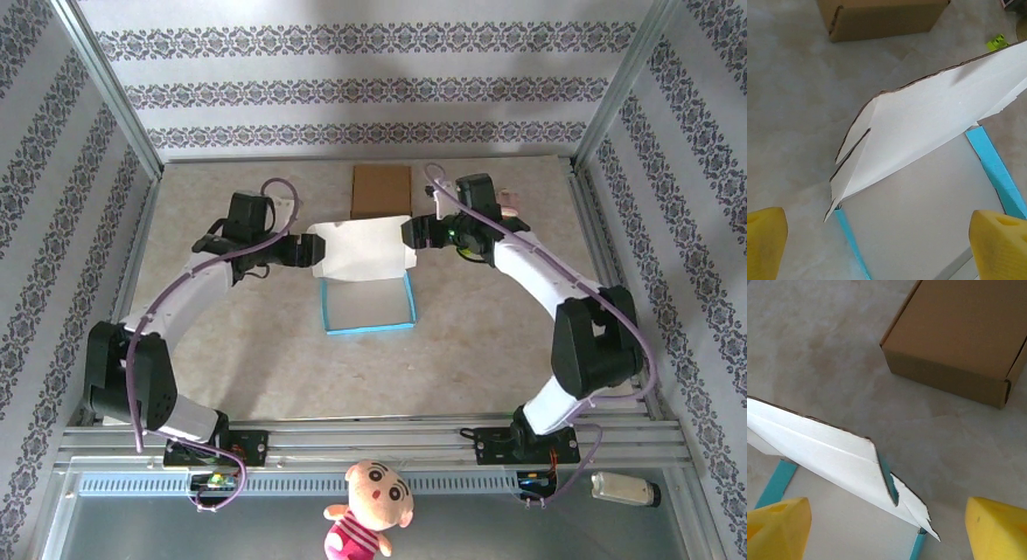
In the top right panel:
What left-right shift would put the TCP in line with the brown box at pixel (x=880, y=4)?
right 0.1 inches
Along the line the hand is pointing, how far ahead of the fingertips does the brown box at pixel (x=880, y=4) lie?
8.9 inches
wrist camera: gripper needs up or down to point at the brown box at pixel (x=880, y=4)?
up
